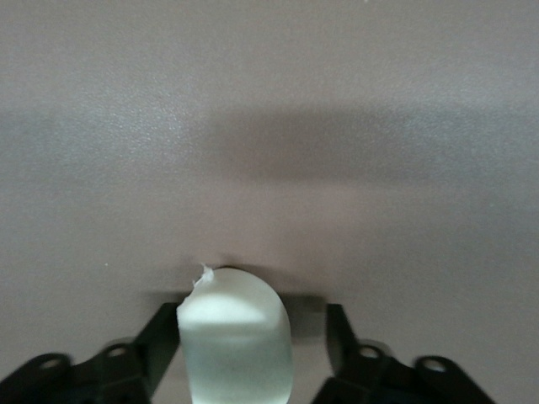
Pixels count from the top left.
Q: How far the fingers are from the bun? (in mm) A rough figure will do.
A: ~42 millimetres
